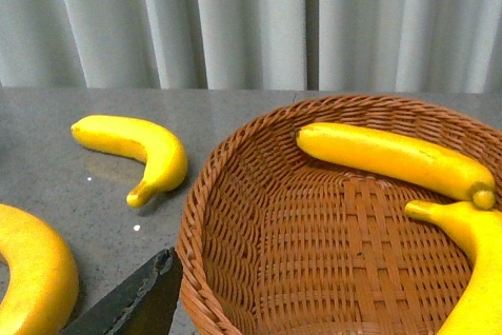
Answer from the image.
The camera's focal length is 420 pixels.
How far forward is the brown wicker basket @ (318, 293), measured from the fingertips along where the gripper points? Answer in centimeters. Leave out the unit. 12.2
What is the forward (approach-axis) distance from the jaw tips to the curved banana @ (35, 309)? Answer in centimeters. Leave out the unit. 8.9
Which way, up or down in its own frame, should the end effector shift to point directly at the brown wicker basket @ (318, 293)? down
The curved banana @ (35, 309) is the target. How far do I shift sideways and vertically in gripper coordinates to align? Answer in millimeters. 163 to the left and 124 down
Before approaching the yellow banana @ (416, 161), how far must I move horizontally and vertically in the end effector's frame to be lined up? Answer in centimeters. 8.8 to the right and 11.0 down
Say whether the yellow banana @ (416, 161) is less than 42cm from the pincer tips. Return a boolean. True
